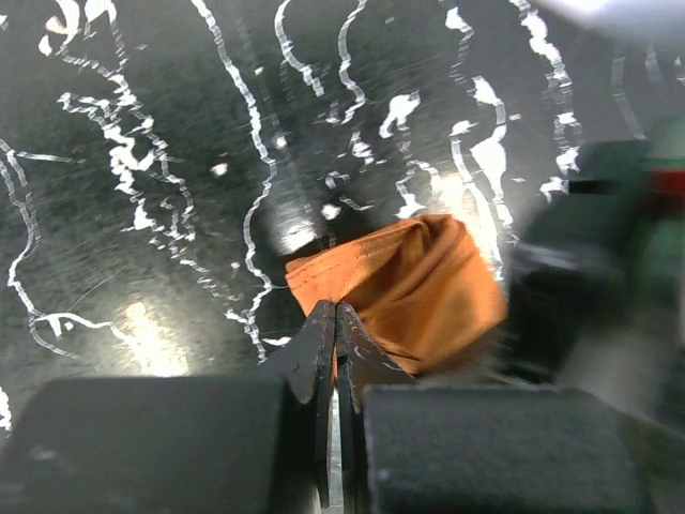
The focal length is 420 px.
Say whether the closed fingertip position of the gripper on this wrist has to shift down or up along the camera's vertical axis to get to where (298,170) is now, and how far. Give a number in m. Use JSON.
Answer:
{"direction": "up", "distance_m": 0.057}

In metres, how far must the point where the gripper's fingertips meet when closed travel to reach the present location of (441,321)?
0.048

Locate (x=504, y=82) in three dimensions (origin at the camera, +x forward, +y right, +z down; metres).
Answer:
(0.194, 0.075, -0.083)

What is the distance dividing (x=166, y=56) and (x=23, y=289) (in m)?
0.106

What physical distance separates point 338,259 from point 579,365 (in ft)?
0.353

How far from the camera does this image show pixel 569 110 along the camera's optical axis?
20.2 centimetres

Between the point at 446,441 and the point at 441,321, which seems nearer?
the point at 446,441

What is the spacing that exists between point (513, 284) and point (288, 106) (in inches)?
5.27

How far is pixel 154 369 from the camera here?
0.171m

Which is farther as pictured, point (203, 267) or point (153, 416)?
point (203, 267)

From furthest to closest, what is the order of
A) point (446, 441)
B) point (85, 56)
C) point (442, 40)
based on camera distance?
point (442, 40) → point (85, 56) → point (446, 441)

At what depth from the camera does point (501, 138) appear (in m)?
0.195

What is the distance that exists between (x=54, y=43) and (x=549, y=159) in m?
0.216

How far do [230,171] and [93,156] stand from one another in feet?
0.170

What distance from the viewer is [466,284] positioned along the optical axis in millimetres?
174

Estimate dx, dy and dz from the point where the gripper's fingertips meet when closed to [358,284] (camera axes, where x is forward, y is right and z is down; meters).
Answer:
(0.017, 0.007, -0.010)

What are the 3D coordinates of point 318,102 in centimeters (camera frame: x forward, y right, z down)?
(17.6, -1.1, -6.7)

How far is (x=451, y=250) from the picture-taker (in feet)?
0.574

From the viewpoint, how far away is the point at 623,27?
20.5 cm

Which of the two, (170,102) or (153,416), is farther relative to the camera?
(170,102)

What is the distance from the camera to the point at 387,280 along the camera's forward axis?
17.1cm

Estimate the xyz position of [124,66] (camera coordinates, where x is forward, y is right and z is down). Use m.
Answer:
(0.160, -0.085, -0.075)

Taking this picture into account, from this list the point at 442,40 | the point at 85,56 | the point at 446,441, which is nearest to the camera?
the point at 446,441

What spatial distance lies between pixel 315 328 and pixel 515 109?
14.9 cm

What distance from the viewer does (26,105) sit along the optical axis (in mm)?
154

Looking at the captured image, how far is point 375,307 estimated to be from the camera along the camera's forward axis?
0.167m

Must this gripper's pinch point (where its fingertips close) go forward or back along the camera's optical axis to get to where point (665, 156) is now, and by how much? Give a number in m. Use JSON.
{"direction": "back", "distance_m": 0.072}
